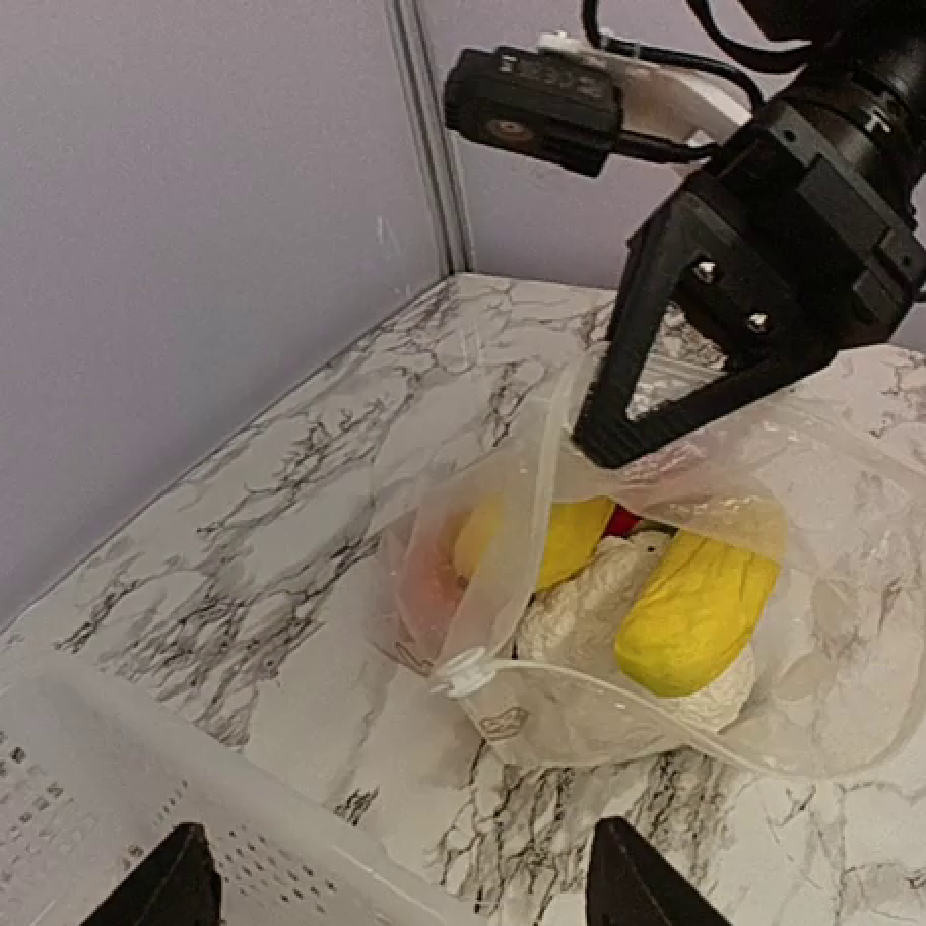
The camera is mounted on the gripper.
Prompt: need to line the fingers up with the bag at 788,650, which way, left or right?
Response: The answer is right.

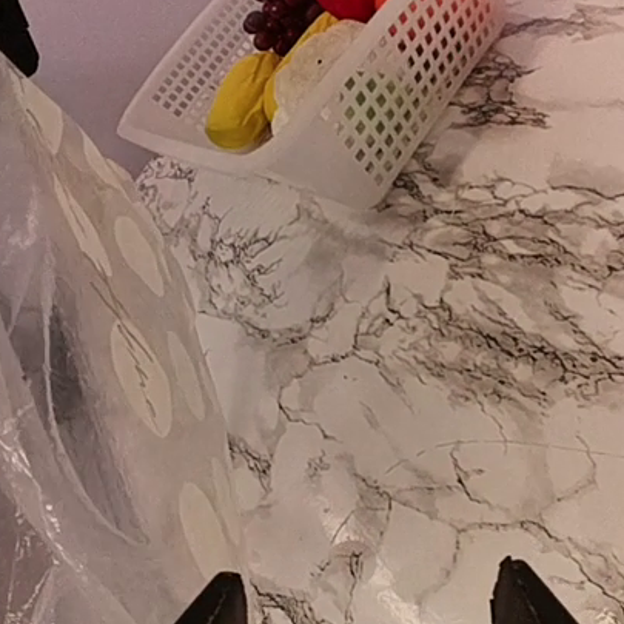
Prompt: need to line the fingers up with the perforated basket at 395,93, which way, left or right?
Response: The answer is right.

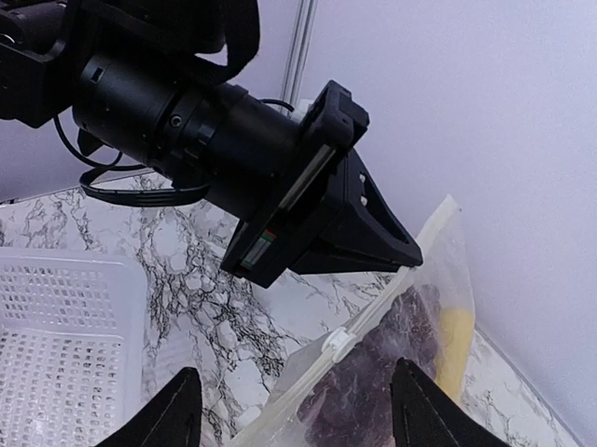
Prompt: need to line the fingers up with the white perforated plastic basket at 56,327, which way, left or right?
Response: The answer is left.

